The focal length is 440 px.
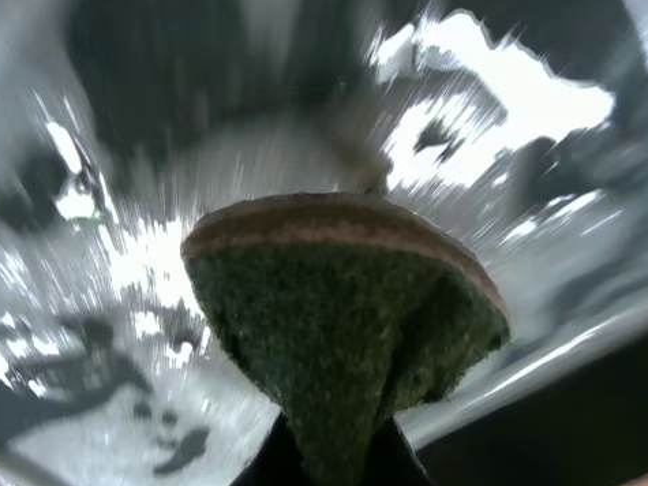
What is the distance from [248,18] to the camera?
10.0 centimetres

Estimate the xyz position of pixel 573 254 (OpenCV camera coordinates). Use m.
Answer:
(0.072, 0.003, 0.125)

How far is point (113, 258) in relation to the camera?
0.128 m

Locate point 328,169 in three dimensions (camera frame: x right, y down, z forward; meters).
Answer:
(0.001, -0.019, 0.115)

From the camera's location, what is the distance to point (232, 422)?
15.4 centimetres

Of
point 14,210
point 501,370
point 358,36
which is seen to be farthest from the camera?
point 501,370

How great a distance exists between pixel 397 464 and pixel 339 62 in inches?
3.37

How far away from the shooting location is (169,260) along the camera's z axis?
0.419 ft

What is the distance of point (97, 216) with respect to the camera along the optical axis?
12.2 centimetres

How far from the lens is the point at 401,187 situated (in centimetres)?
11.7

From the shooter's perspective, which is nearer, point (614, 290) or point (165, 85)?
point (165, 85)

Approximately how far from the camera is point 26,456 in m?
0.163

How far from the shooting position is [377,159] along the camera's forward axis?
11.4cm

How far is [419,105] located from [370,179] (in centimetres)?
2.2

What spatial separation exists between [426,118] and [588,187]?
0.049m

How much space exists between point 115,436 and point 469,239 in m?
0.139

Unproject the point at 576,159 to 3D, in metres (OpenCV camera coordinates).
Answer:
(0.065, -0.022, 0.113)

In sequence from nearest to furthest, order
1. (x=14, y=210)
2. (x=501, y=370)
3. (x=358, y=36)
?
(x=358, y=36), (x=14, y=210), (x=501, y=370)

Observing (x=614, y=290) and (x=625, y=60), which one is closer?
(x=625, y=60)

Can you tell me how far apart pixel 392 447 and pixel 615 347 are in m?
0.107

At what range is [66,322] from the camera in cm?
13.8

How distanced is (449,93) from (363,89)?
2.1 centimetres

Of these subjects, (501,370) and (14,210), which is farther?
(501,370)
